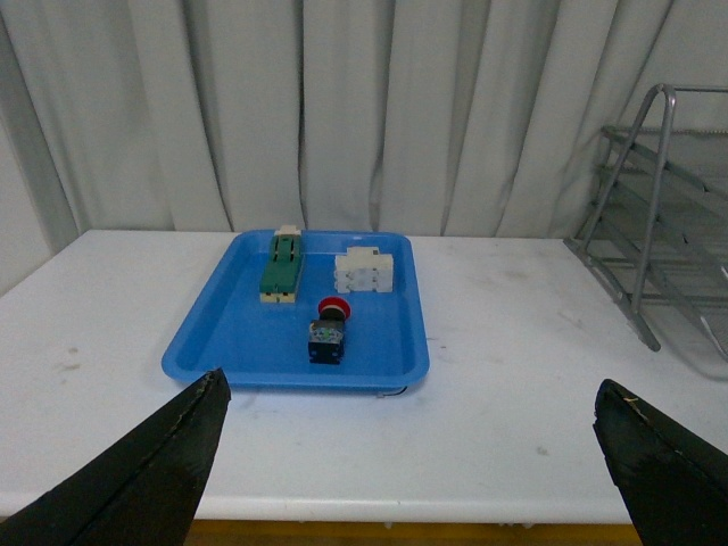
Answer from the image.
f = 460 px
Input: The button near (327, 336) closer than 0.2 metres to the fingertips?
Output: no
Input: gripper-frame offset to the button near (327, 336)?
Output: left by 0.046 metres, down by 0.216 metres, forward by 0.301 metres
